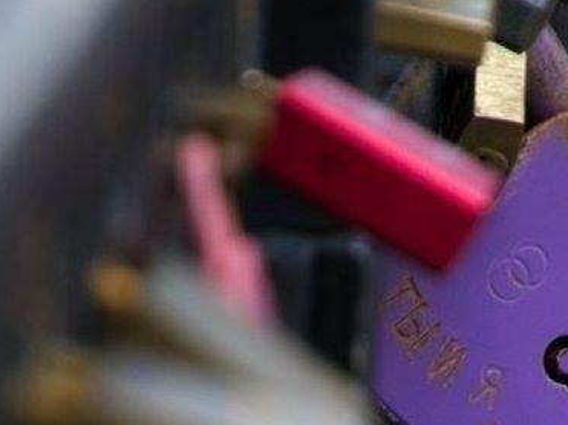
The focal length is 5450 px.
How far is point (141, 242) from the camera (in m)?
0.781
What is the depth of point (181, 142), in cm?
80.6
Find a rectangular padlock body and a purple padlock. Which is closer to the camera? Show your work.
Rectangular padlock body: at (375, 167), depth: about 86.6 cm
Purple padlock: at (547, 301), depth: about 109.4 cm
Compare the depths: 86.6 < 109.4
Answer: rectangular padlock body
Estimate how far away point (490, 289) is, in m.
1.088
